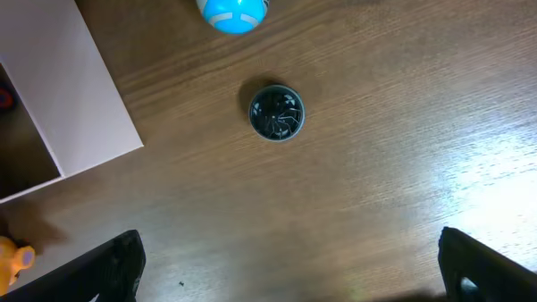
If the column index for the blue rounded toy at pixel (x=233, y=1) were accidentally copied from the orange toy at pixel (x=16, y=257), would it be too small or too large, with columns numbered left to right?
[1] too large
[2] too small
2
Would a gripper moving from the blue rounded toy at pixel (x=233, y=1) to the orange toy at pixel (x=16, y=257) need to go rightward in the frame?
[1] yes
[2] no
2
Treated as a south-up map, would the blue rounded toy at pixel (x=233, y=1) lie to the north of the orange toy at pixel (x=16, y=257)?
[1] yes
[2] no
2
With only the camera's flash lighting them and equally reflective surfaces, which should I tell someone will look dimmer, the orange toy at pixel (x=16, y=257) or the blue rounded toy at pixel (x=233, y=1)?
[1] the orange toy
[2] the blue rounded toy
1
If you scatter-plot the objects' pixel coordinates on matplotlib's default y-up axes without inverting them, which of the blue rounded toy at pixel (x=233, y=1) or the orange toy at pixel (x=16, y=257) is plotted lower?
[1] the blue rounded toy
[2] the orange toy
1
